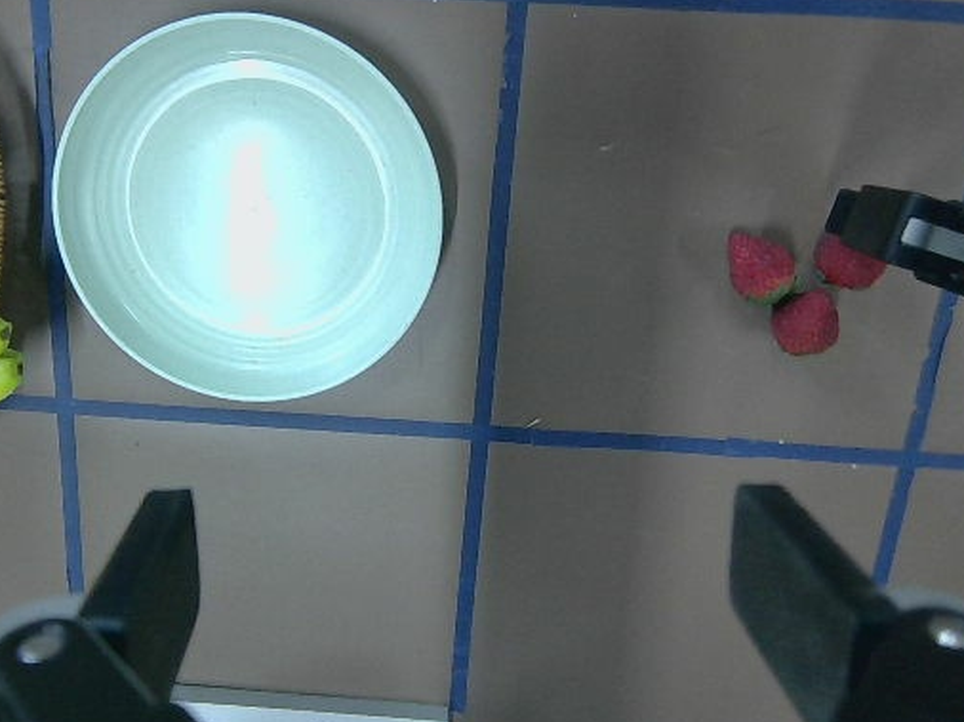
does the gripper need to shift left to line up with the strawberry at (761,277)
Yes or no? No.
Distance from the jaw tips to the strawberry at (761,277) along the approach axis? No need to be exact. It's 29cm.
